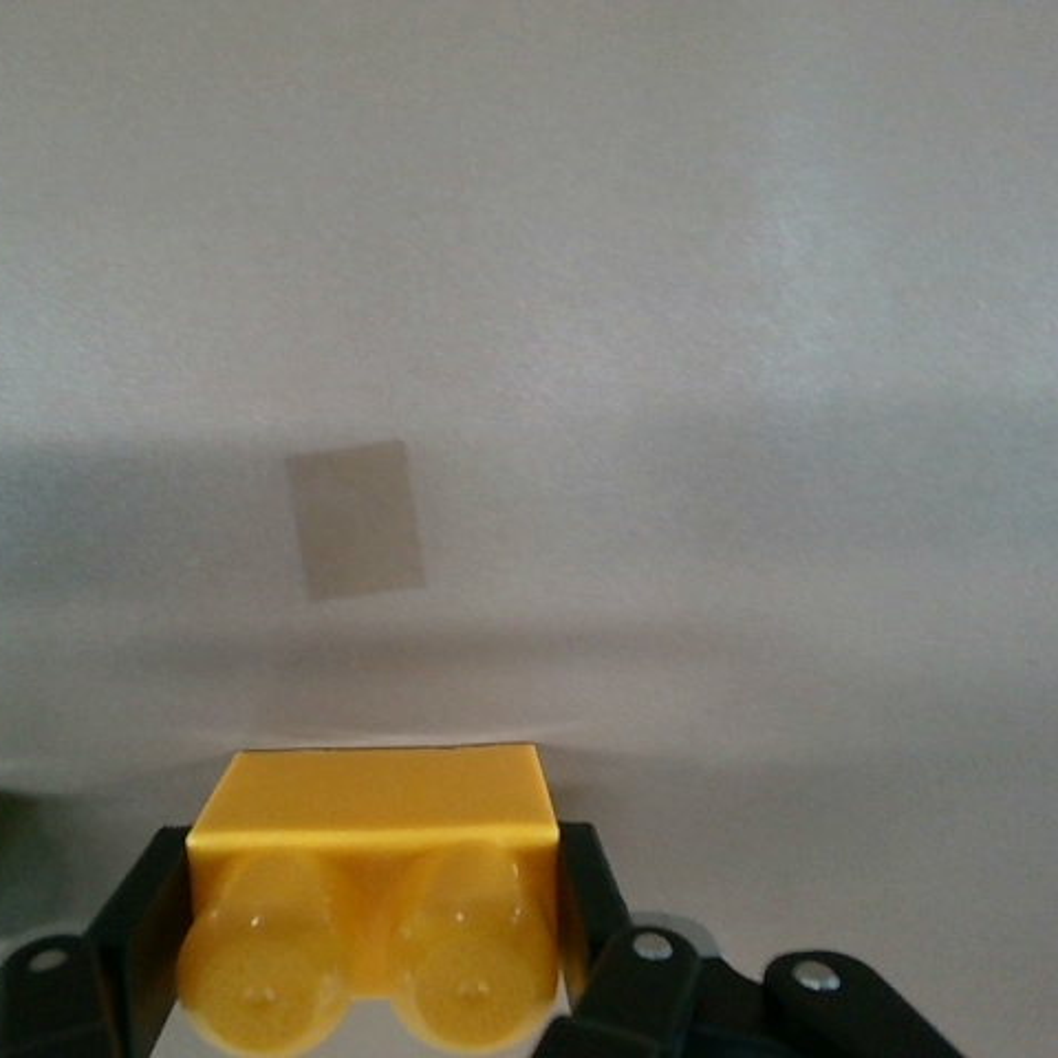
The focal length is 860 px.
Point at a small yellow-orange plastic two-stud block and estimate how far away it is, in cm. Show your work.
Location: (353, 871)
Endpoints: (191, 902), (553, 898)
Size in pixels = √((553 − 191)² + (902 − 898)²) = 362 px
Physical size ≈ 6.0 cm
Distance = focal length × physical size ÷ size in pixels = 860 × 6.0 ÷ 362 = 14.3 cm
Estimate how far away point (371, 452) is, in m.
0.168
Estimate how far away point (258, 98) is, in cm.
16.0
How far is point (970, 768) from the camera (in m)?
0.179
